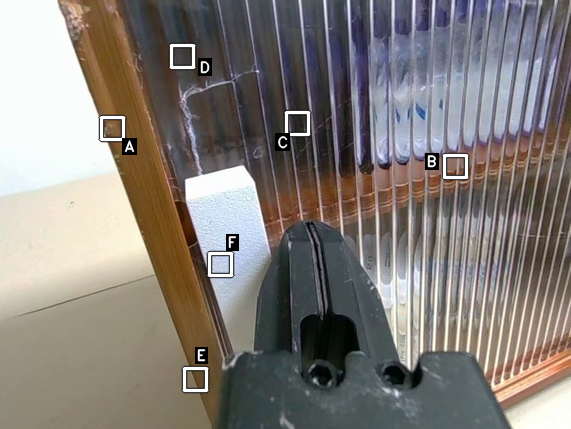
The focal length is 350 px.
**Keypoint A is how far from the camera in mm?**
83 millimeters

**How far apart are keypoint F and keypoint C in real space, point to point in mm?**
47 millimeters

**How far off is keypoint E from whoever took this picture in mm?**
117 millimeters

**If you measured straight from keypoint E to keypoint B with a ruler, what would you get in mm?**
122 millimeters

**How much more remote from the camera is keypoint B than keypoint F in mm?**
41 millimeters

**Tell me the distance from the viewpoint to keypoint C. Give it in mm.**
106 millimeters

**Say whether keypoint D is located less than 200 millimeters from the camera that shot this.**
yes

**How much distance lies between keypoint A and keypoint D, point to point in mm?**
25 millimeters

